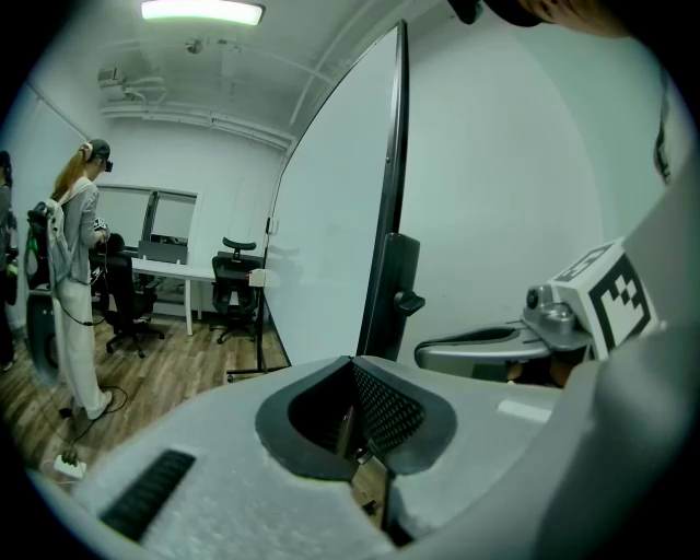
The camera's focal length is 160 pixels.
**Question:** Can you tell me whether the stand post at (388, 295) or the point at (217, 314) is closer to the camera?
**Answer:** The stand post at (388, 295)

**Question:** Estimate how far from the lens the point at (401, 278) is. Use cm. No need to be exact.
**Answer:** 13cm

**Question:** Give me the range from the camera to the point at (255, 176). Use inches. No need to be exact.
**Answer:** 83in

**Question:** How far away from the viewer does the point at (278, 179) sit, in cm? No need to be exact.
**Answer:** 232cm

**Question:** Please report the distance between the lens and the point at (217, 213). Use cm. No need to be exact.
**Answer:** 189cm

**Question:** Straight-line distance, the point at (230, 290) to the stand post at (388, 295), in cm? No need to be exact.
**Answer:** 195cm

